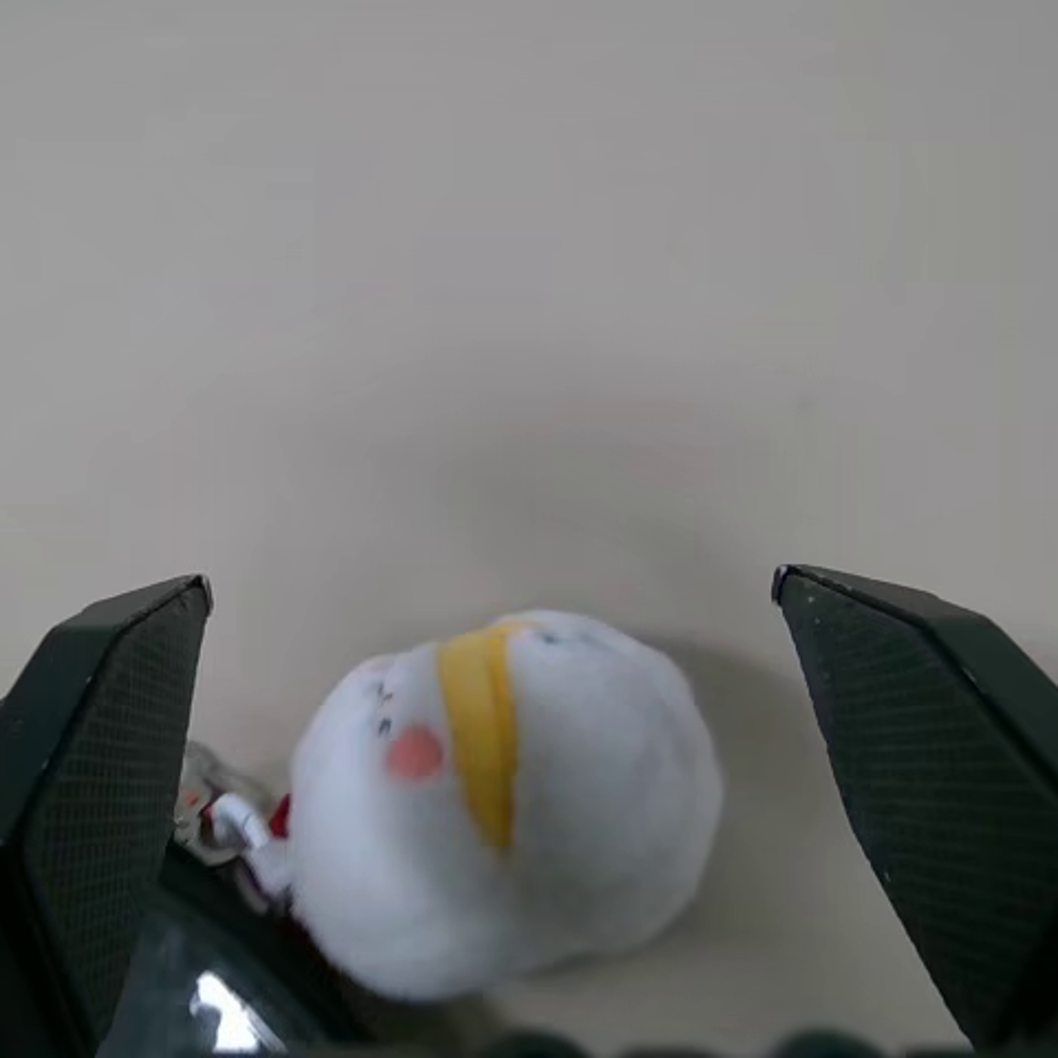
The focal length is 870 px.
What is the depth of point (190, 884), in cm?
15.0
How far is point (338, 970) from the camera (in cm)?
14.1
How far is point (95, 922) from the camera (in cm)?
6.9
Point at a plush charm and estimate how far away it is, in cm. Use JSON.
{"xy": [508, 792], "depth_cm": 12.8}
